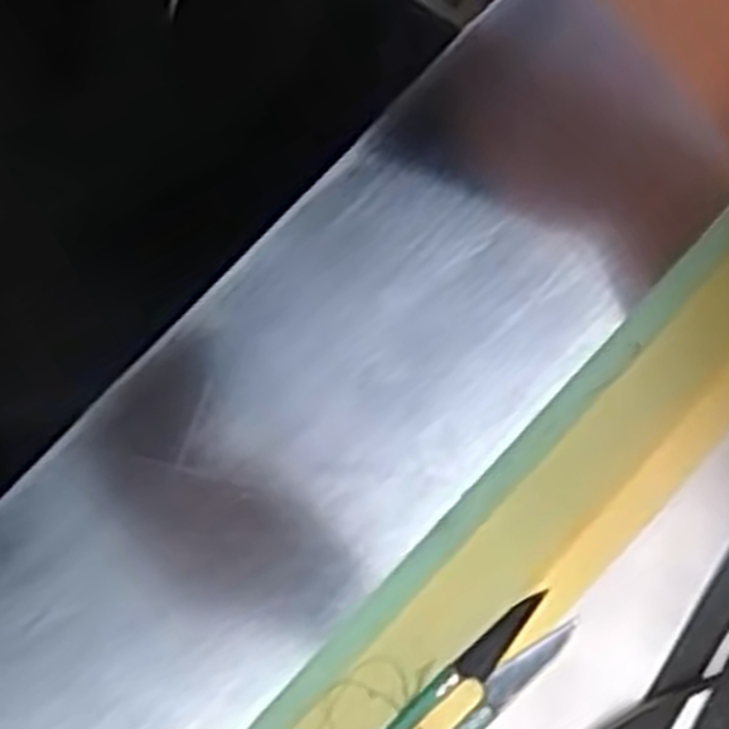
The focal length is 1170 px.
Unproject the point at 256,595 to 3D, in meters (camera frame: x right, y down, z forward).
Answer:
(-0.036, 0.076, 0.386)

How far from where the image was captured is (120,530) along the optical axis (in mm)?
391

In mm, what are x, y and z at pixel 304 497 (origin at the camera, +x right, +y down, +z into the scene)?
(-20, 45, 394)

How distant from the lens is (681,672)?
0.368 m

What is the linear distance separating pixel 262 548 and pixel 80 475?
0.065m

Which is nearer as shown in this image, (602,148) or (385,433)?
(385,433)

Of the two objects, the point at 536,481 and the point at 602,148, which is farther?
the point at 602,148

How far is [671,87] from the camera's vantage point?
413mm

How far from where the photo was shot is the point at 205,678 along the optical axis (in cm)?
37.9

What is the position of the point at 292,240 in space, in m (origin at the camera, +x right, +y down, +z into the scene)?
(-0.024, -0.042, 0.412)

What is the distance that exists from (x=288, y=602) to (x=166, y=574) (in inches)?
1.61

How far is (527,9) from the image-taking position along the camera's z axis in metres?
0.443

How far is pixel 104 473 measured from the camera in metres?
0.394

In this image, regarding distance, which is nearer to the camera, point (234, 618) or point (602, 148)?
point (234, 618)

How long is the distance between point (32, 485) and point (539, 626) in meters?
0.173

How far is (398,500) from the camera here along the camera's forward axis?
39.1 centimetres

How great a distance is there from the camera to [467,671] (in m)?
0.374

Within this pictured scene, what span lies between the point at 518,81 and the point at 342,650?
0.224 metres

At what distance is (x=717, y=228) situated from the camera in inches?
15.38

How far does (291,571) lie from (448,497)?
0.189 ft

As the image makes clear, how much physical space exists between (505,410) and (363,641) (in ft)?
0.299
